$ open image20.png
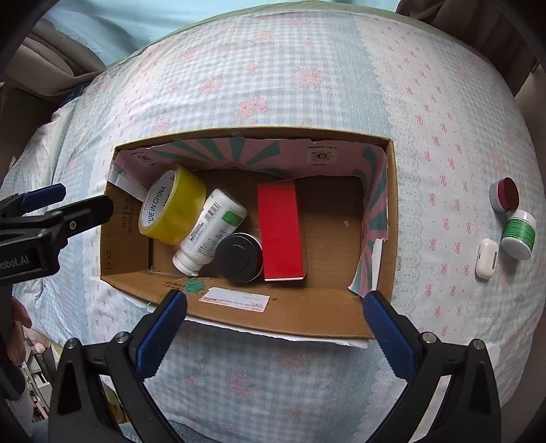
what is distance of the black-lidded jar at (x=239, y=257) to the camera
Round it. Approximately 8 inches.
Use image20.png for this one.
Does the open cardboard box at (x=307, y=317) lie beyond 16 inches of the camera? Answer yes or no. No.
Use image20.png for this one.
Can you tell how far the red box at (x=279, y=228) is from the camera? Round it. Approximately 8 inches.
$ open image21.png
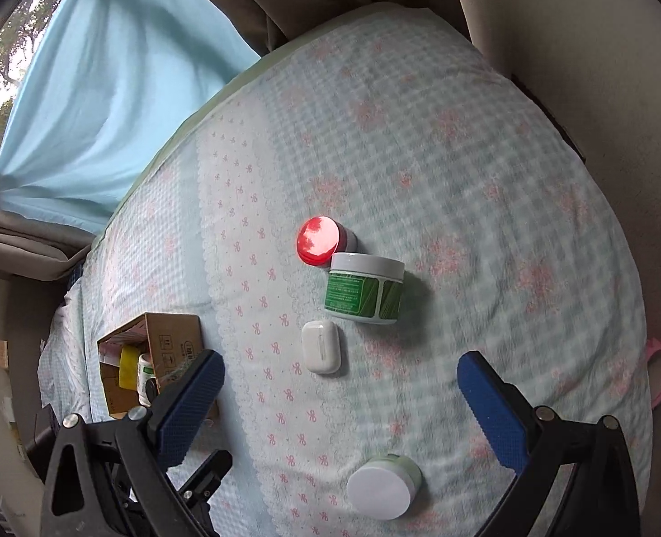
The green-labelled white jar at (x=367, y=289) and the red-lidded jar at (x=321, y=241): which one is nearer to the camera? The green-labelled white jar.
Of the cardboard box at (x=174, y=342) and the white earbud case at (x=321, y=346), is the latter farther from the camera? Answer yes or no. No.
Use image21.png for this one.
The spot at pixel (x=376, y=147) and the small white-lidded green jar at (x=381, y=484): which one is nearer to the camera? The small white-lidded green jar at (x=381, y=484).
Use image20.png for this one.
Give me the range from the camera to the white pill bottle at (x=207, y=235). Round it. Approximately 9 inches.
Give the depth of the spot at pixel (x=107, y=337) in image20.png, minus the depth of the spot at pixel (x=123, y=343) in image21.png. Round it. -6 inches.
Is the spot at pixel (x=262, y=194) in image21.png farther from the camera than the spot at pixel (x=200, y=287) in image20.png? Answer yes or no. Yes.
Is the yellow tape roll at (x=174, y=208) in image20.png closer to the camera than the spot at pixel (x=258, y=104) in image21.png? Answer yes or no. Yes.
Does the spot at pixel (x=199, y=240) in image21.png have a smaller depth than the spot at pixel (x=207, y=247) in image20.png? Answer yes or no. No.
